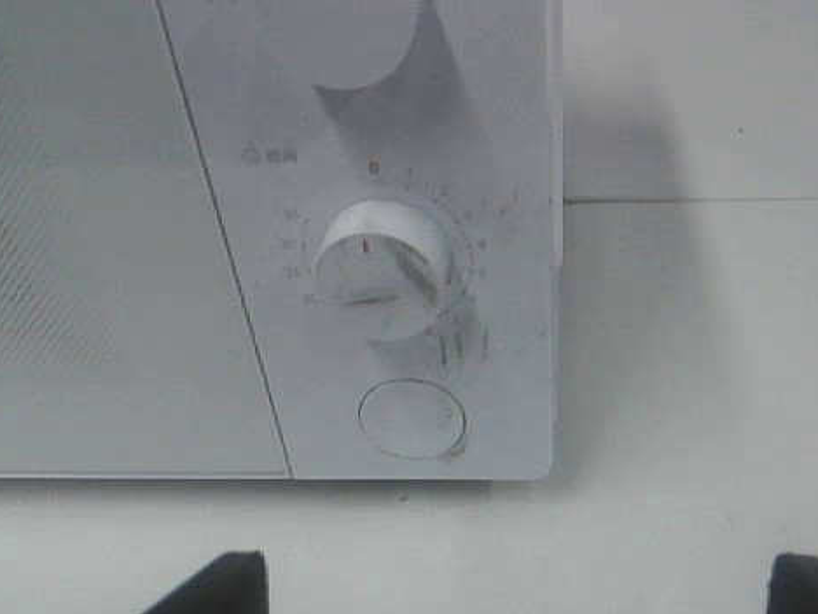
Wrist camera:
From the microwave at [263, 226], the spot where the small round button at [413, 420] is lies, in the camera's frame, 1 inch to the right, 2 inches down and 2 inches forward.
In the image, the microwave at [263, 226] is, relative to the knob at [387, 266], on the left.
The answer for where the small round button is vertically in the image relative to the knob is down.
